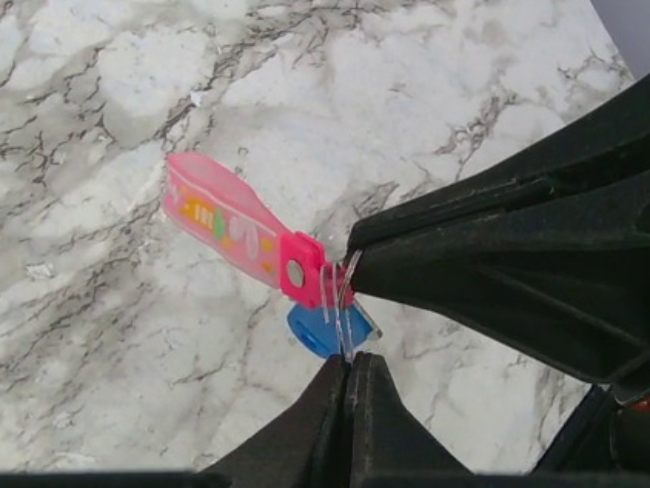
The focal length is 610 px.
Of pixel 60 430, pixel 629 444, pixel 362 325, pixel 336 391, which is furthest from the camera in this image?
pixel 629 444

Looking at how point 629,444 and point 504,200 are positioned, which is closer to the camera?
point 504,200

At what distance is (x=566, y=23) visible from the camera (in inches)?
20.01

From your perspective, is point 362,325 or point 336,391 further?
point 362,325

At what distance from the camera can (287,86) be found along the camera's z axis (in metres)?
0.370

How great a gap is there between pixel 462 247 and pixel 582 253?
0.028 m

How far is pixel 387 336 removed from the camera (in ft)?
1.179

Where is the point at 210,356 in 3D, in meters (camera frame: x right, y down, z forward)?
(-0.058, 0.058, 0.311)

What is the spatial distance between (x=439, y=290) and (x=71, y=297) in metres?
0.198

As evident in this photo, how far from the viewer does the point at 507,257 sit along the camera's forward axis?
14.4 centimetres

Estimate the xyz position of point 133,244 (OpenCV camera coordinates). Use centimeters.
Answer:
(-9.4, 0.1, 30.8)

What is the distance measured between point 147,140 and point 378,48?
17.0 centimetres

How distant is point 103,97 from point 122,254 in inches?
3.18

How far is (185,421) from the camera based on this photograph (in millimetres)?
298

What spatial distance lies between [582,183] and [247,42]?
27.3 cm

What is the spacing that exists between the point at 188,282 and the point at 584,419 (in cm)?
29.4

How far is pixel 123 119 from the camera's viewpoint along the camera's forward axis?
322 millimetres

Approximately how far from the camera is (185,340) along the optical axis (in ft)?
1.008

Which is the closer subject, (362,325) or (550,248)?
(550,248)

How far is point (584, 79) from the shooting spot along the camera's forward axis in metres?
0.503

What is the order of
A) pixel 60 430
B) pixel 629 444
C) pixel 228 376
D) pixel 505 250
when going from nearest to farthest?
pixel 505 250 < pixel 60 430 < pixel 228 376 < pixel 629 444

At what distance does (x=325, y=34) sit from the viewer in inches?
15.40

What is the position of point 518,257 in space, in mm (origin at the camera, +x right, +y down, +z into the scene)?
(47, 3, 143)
